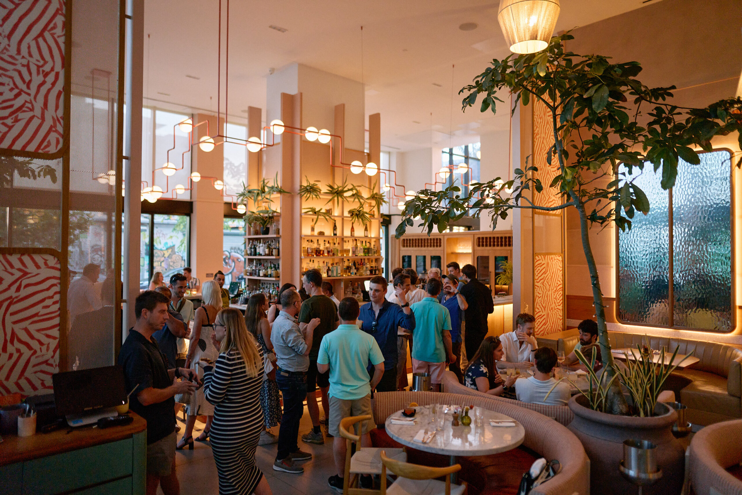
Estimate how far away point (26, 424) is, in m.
2.441
